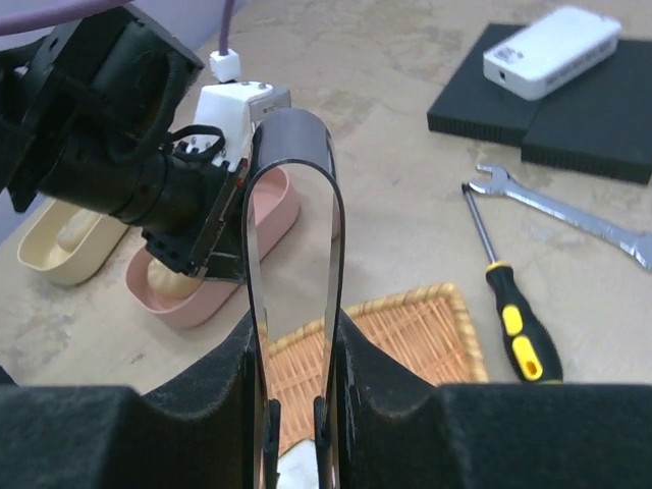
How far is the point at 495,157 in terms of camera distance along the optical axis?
432 mm

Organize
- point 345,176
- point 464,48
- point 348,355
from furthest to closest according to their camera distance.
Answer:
1. point 464,48
2. point 345,176
3. point 348,355

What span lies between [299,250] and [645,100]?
328 millimetres

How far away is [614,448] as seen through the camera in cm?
3.2

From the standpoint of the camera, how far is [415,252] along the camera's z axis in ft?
1.30

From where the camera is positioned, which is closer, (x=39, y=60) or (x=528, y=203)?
(x=39, y=60)

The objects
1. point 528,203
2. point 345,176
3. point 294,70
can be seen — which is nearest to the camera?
point 528,203

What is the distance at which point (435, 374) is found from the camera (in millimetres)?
311

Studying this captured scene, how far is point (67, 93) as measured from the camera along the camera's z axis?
22.2cm

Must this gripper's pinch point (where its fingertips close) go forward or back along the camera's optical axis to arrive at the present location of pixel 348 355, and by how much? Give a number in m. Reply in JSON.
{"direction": "back", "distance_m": 0.049}

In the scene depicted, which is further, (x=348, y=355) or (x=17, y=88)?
(x=17, y=88)

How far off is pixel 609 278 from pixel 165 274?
36.7 centimetres

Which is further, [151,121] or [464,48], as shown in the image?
[464,48]

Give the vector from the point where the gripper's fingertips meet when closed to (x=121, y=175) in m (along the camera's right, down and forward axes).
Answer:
(-0.113, -0.070, 0.113)

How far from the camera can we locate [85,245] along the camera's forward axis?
46.9 cm

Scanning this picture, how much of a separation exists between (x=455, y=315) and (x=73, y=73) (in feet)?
0.90

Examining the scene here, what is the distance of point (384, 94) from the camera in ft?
1.76

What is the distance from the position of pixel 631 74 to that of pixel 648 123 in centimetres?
6.6

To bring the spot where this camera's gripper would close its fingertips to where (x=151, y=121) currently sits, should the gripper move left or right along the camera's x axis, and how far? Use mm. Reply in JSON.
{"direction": "left", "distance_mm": 90}

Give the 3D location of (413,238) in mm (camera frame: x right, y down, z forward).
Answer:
(78, -5, 404)

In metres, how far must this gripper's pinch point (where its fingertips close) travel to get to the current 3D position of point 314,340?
0.21

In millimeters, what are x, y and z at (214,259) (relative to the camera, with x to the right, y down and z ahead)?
(-89, 12, 348)

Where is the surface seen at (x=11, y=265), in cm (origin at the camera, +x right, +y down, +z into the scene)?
(-41.2, 2.7, 55.3)

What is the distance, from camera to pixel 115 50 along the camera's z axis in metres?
0.22

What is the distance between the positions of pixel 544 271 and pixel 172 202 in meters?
0.28

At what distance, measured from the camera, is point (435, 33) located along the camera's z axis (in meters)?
0.58

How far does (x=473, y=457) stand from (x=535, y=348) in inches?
11.53
